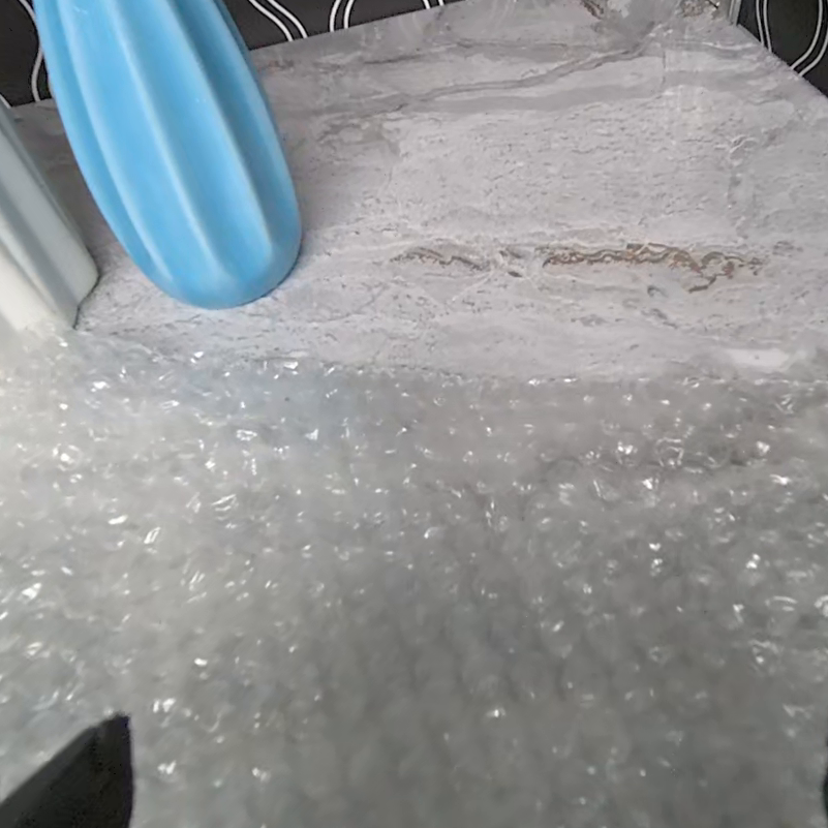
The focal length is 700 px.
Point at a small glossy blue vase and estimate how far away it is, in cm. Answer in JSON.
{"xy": [156, 89], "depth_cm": 18.4}
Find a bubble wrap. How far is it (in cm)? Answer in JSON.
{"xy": [472, 632], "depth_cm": 16.2}
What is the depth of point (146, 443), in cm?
20.4
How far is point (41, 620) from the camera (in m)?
0.172
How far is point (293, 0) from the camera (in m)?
0.385
